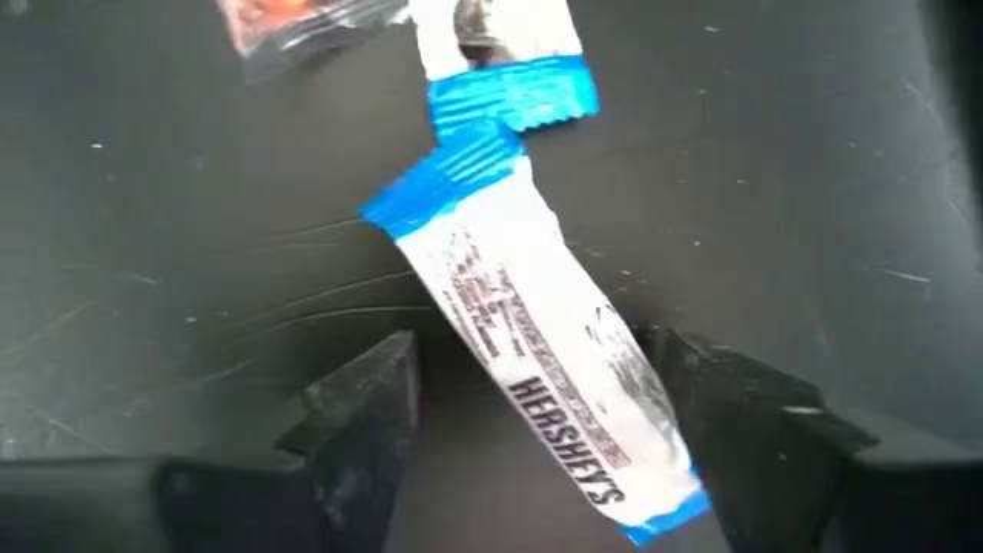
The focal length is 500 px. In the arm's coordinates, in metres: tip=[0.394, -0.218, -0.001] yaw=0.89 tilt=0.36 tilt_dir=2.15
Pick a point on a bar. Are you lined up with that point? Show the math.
Bar: at (536, 377)
Where the gripper would land: (537, 359)
Error right in the image ~ -0.002 m
Error up in the image ~ -0.002 m
Image right, in the arm's axes = (cos(yaw), sin(yaw)) = (cos(0.89), sin(0.89)) = (0.629, 0.777)
Image up, in the arm's axes = (-sin(yaw), cos(yaw)) = (-0.777, 0.629)
Move = error right * image right + error up * image up = -0.002 * (0.629, 0.777) + (-0.002) * (-0.777, 0.629) = (0.000, -0.003) m
Goal = tip + move = (0.394, -0.218) + (0.000, -0.003) = (0.394, -0.221) m
Distance to move = sqrt(0.000**2 + (-0.003)**2) = 0.003 m
Lined up (within 0.02 m)? 0.003 < 0.02, so yes
